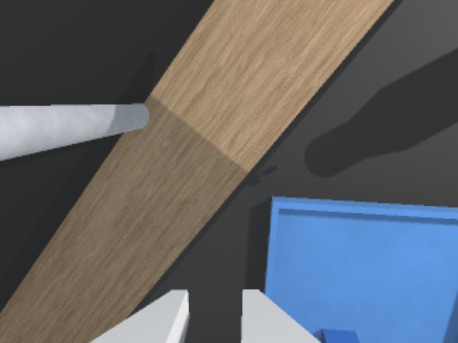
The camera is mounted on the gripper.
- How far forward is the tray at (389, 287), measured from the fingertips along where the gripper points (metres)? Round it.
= 0.16
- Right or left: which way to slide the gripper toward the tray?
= right
